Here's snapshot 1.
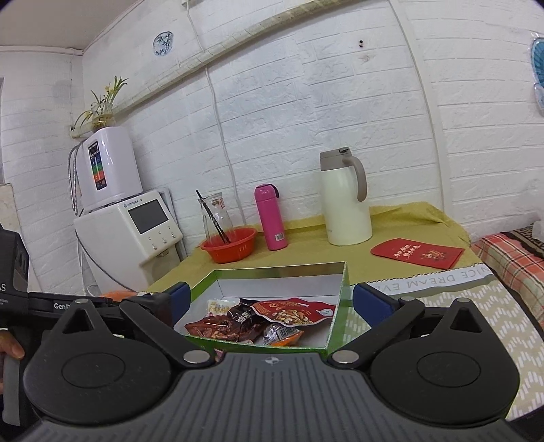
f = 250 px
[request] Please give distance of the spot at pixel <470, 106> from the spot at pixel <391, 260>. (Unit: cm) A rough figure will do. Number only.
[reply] 56
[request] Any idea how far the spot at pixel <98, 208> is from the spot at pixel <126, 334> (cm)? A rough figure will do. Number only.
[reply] 99
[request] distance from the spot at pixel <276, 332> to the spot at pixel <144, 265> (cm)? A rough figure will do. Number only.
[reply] 68
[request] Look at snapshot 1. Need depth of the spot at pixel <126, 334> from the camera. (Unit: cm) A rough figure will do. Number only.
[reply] 7
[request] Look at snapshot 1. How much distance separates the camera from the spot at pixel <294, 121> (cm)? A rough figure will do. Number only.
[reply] 74
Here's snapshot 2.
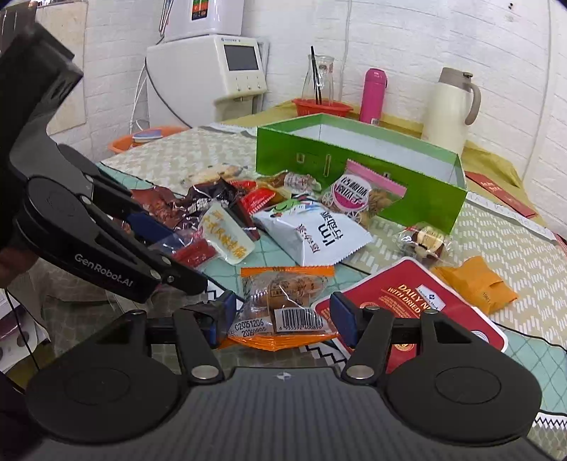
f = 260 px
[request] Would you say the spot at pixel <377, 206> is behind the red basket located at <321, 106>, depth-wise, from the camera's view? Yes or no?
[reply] No
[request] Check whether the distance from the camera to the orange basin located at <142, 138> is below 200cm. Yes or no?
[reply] Yes
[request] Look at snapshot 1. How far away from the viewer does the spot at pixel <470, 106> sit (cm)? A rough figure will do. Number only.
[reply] 54
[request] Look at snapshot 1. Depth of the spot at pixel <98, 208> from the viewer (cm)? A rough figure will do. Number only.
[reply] 83
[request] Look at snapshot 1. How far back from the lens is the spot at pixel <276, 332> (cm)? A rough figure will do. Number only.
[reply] 32
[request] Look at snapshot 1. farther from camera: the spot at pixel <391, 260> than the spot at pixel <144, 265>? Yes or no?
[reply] No
